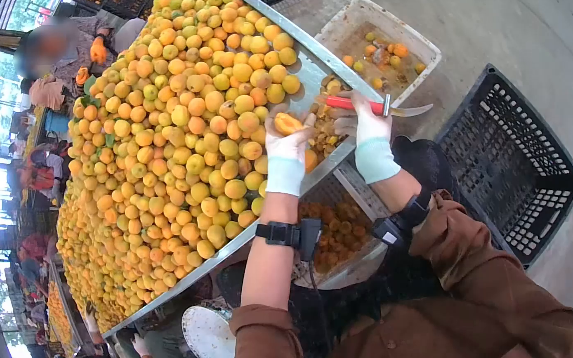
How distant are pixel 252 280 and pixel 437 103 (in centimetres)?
78.0

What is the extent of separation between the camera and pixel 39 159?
3.819 ft

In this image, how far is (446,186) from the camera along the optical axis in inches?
14.18

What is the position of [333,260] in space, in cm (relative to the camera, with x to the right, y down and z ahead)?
(16.8, 28.7, 85.2)

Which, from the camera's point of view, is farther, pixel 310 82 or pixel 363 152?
pixel 310 82

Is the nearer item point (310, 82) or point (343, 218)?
point (310, 82)

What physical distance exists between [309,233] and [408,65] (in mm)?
741

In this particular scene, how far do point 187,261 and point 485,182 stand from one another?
933mm

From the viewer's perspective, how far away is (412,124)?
0.774 meters

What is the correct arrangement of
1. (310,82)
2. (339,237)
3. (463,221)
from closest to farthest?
1. (463,221)
2. (310,82)
3. (339,237)

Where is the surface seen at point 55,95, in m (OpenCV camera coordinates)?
(-2.517, -0.810, 1.780)

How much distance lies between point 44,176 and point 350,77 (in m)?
2.016

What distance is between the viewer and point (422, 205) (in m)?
0.333

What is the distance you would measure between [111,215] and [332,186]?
74.0 centimetres

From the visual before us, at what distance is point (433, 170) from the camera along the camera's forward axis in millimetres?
357

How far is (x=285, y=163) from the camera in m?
0.399

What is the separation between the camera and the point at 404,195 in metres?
0.345

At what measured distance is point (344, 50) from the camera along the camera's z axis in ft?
2.894

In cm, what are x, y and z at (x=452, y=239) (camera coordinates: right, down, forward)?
(24.5, 9.7, 30.9)

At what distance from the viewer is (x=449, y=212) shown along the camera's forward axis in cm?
31.2

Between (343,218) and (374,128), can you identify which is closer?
(374,128)

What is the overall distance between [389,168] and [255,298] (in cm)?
28.1

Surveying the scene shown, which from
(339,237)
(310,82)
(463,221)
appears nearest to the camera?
(463,221)
